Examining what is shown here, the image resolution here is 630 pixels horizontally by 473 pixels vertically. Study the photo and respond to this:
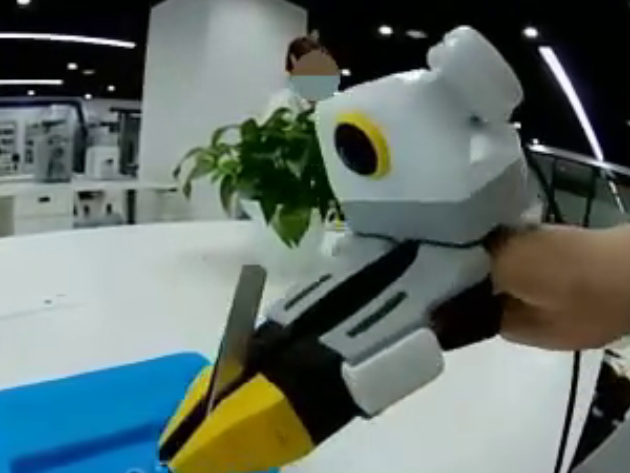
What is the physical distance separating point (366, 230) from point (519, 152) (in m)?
0.076

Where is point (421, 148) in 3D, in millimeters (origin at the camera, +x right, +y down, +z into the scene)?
(37, -31, 149)

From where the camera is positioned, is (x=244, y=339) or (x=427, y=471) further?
(x=427, y=471)

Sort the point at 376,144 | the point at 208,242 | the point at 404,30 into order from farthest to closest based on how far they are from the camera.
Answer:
the point at 404,30 > the point at 208,242 > the point at 376,144

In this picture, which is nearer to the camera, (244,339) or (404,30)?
(244,339)

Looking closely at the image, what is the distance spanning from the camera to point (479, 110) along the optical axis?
15.0cm

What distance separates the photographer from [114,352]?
0.402 metres

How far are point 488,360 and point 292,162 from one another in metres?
0.417

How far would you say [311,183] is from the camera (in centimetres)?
76.6

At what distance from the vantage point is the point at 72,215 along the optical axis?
98.04 inches

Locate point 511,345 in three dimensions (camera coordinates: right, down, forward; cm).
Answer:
(31.2, 14.9, 62.8)

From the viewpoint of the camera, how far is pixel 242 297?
0.468 feet

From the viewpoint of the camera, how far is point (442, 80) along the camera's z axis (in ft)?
0.492

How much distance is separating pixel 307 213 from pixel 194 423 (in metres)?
0.622

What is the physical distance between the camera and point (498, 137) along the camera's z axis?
0.152m

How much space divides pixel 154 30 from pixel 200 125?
3.978 feet

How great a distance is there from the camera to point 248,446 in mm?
126
